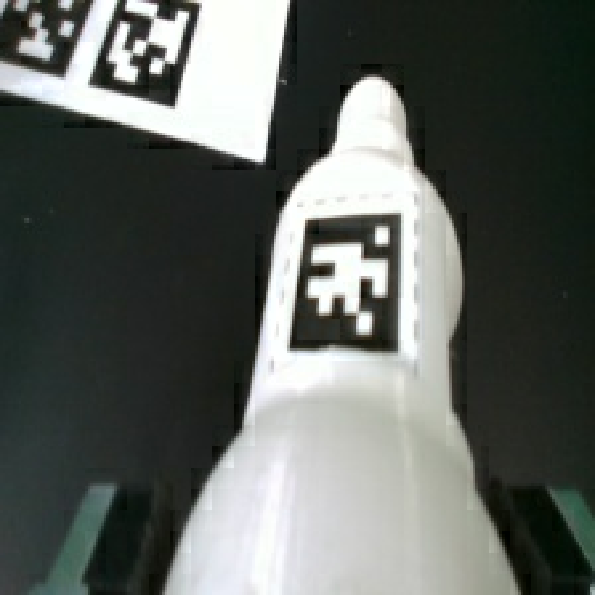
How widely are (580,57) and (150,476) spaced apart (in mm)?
268

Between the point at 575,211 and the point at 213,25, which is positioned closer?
the point at 575,211

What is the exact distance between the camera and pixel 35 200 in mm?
202

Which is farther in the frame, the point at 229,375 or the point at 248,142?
the point at 248,142

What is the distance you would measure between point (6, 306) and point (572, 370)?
0.249 meters

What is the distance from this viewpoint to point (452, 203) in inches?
8.29

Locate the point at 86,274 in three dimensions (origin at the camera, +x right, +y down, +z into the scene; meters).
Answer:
(-0.097, -0.005, 0.191)

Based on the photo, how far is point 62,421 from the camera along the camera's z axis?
0.560 feet

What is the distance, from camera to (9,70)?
0.739 ft

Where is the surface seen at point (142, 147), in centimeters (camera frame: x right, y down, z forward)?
(-8.1, -4.2, 21.4)

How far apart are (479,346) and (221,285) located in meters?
0.116

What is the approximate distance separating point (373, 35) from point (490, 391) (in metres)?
0.132

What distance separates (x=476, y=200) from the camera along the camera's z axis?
0.212 m

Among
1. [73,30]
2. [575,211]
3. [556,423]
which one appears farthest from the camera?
[73,30]

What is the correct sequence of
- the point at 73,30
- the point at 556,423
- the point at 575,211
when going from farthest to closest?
the point at 73,30 → the point at 575,211 → the point at 556,423

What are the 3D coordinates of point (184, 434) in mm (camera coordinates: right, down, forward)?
(-47, 32, 170)

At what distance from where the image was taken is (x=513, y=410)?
17.9 centimetres

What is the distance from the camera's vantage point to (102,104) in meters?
0.221

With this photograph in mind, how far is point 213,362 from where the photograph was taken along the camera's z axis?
18.0 cm

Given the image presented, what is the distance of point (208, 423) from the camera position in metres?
0.172

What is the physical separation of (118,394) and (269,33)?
140 mm

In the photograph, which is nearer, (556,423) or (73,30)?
(556,423)

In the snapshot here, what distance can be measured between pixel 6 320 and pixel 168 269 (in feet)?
0.227
